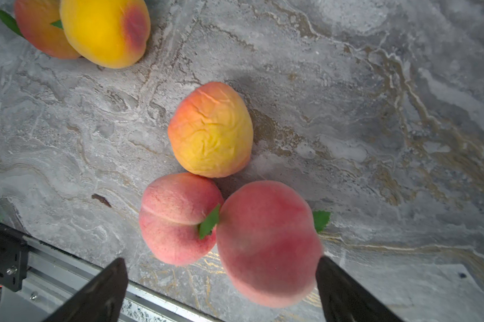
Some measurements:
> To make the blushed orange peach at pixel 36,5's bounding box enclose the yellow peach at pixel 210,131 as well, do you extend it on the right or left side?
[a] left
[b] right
b
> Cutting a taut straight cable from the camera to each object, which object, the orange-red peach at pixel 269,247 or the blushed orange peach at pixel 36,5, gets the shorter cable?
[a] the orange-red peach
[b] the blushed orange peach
a
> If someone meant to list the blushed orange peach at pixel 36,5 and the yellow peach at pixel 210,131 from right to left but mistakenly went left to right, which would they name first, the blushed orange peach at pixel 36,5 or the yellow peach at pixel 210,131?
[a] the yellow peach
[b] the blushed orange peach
b
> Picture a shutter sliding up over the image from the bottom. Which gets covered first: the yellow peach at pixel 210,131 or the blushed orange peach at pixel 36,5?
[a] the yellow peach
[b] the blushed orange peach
a
